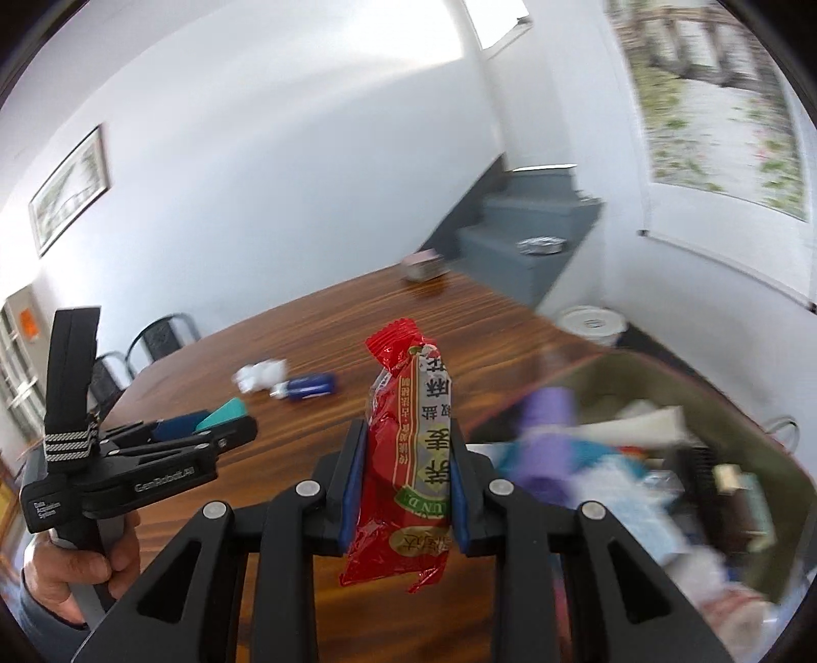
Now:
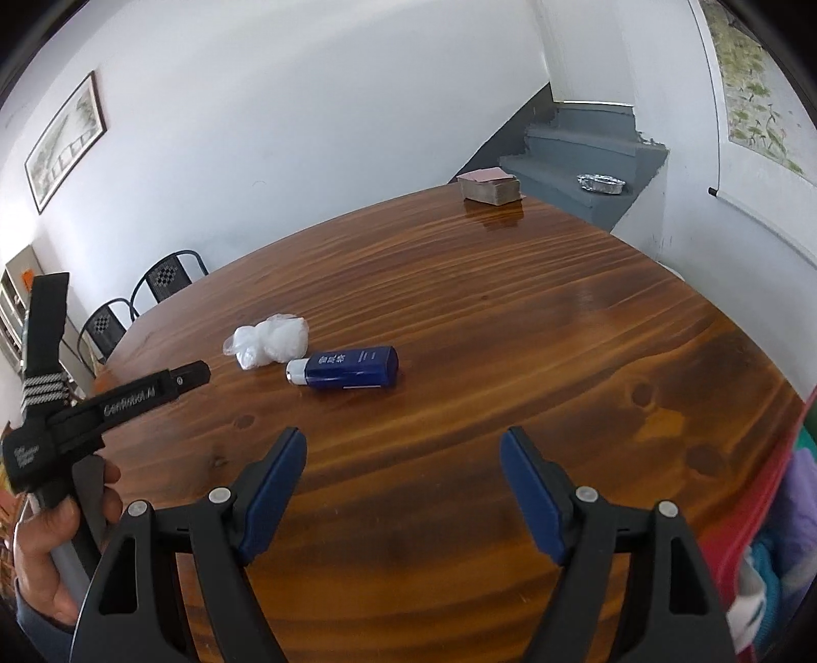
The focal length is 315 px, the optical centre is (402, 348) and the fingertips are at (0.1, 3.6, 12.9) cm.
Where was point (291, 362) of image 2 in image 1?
[277, 385]
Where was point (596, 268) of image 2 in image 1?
[479, 317]
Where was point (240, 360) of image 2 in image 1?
[241, 387]
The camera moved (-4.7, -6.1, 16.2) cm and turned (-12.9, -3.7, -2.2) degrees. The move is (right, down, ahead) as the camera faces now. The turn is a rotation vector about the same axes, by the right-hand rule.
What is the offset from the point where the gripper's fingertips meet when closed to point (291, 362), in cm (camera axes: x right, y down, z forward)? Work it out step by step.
Same point in image 1: (277, 385)
Lens distortion: small
Without the rotation = (277, 385) rotated by (12.9, 3.7, 2.2) degrees = (300, 309)
Disparity in y = 309 - 362 = -53 px
Pixels from centre = 309 - 348 = -39 px
Depth = (focal length * move down - pixels from centre * move ahead) / disparity = (315 * (-6.1) - (-39) * 16.2) / (-53) = (-1921.5 - (-631.8)) / (-53) = -1289.7 / (-53) = 24.3 cm
Right of the camera ≈ -8.9 cm
Down from the camera ≈ 1.1 cm
Offset = (right, down, depth) - fingertips = (-8.9, 1.1, 24.3) - (0.1, 3.6, 12.9) = (-9.0, -2.5, 11.4) cm
If I closed now, would that point be between the fingertips? no
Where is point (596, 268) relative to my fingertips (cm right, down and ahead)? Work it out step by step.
Same point in image 1: (479, 317)
Lens distortion: too large to triangulate
Depth by eye ≈ 26.8 cm
Right of the camera ≈ 19.8 cm
Down from the camera ≈ -8.2 cm
Offset = (right, down, depth) - fingertips = (19.8, -8.2, 26.8) - (0.1, 3.6, 12.9) = (19.7, -11.8, 13.9) cm
If I closed now, would that point be between the fingertips? no
